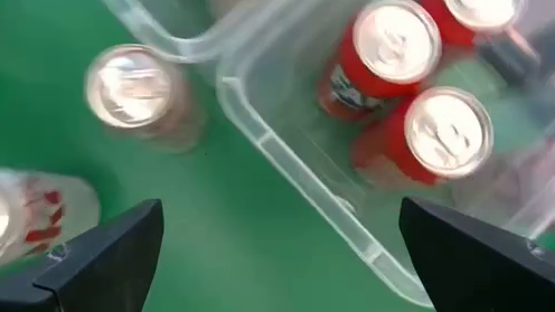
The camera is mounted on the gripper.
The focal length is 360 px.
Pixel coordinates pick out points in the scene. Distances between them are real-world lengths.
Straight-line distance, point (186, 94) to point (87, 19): 0.193 metres.
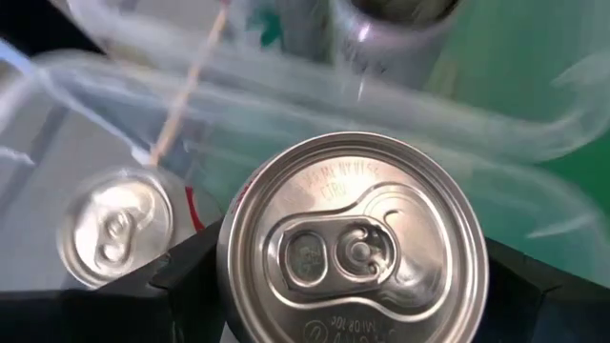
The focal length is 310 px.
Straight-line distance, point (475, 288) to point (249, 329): 0.049 metres.
